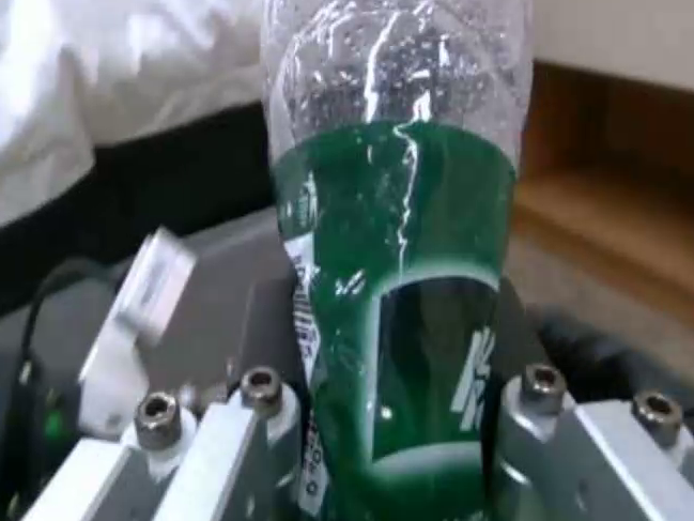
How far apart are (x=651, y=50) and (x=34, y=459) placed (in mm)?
837

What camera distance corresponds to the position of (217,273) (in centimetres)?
75.7

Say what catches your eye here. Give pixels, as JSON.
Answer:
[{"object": "bottle", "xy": [399, 244]}]

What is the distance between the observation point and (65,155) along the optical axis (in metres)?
0.584

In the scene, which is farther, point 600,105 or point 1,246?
point 600,105

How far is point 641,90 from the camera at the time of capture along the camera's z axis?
1082mm

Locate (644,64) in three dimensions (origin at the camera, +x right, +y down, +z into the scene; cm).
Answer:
(42.8, -21.1, 77.5)

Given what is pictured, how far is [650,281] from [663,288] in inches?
0.78

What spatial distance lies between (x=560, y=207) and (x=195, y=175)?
26.48 inches

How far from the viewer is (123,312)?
25.4 centimetres

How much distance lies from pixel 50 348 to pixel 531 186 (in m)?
0.886

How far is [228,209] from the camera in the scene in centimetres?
77.5

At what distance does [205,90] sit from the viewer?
27.11 inches

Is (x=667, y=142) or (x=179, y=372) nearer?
(x=179, y=372)

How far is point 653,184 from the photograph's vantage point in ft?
3.349

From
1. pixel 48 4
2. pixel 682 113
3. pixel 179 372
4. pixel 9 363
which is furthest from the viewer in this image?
pixel 682 113

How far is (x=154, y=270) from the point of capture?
264 mm

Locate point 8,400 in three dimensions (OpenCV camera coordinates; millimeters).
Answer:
(-146, 45, 216)
